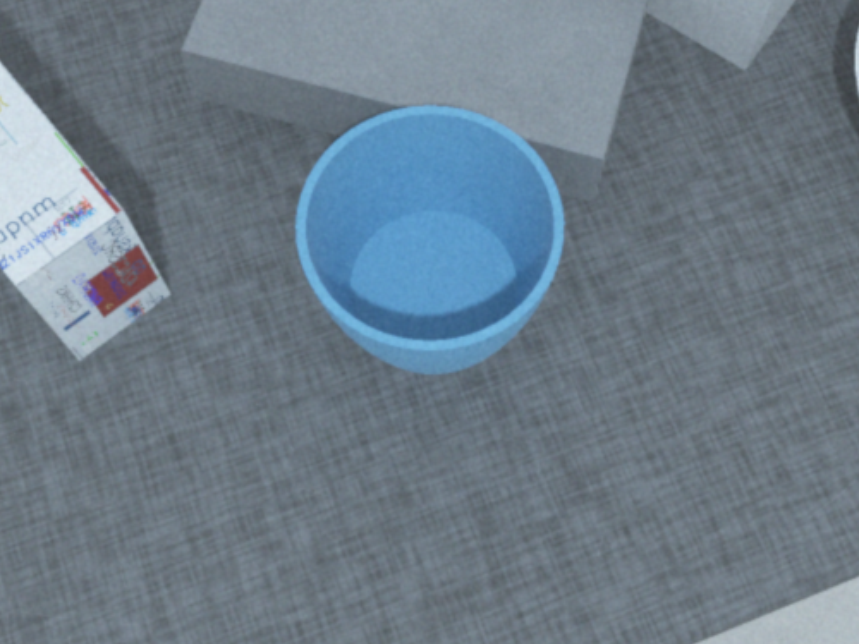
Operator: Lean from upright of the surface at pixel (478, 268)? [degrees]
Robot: 90
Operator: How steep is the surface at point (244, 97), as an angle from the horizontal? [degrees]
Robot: 90
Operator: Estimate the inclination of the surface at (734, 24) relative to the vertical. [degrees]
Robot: 0
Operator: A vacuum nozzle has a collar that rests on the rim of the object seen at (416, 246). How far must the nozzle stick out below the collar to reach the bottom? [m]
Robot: 0.067
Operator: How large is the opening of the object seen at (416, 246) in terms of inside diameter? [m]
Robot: 0.098
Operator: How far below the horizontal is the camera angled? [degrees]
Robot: 70
